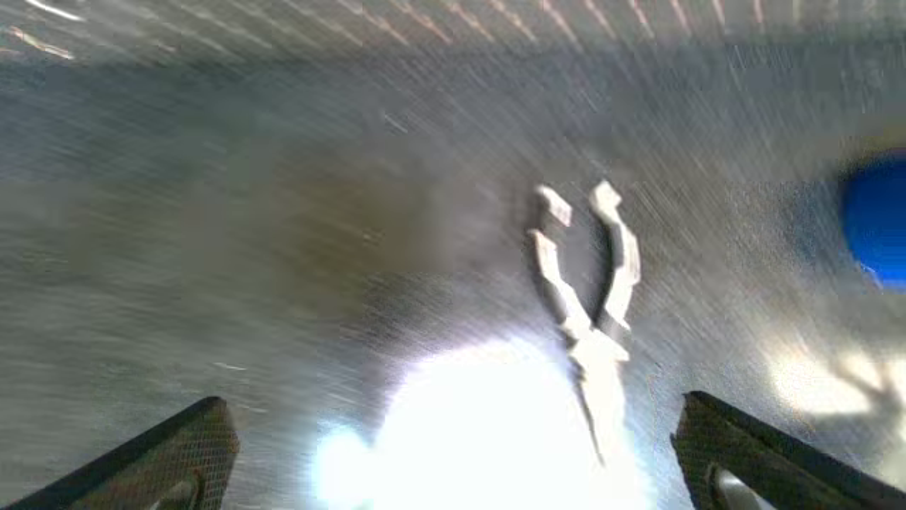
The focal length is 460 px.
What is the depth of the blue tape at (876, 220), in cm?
30.0
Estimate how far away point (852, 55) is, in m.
0.301
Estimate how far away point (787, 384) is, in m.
0.283
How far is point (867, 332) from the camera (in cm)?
29.2
